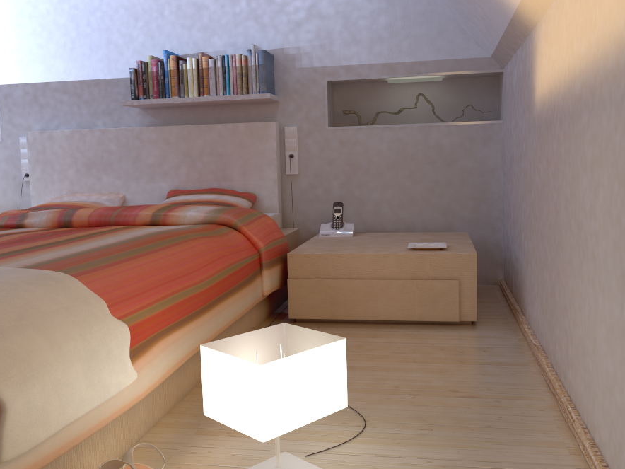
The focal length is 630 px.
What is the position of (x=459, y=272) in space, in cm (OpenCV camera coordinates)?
(65, 17, 277)

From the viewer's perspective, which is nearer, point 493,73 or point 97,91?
point 493,73

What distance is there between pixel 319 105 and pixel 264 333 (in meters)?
2.38

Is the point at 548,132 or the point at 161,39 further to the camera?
the point at 161,39

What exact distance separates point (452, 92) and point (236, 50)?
1.35 metres

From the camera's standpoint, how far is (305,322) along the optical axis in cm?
294

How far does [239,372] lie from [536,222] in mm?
1481

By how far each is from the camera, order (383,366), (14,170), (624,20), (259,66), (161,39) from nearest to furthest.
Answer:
1. (624,20)
2. (383,366)
3. (259,66)
4. (161,39)
5. (14,170)

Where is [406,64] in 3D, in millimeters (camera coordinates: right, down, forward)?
(547, -987, 3617)

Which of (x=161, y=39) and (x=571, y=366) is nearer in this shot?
(x=571, y=366)

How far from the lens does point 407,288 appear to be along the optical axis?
281cm

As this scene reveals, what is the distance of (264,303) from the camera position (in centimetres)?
298

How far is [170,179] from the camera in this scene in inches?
152

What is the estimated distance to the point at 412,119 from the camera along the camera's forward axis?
3940 millimetres

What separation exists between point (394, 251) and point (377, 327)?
0.36 metres

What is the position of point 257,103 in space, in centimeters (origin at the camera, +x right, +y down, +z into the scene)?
(-33, -80, 382)

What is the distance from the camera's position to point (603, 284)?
143 cm

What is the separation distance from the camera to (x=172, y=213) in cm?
284

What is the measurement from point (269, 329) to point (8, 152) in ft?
10.8

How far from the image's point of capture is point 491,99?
3.83 meters

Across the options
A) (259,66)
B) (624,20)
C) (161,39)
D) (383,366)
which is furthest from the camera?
(161,39)

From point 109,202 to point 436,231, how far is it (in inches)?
78.6

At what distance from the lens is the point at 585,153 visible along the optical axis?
1591 mm
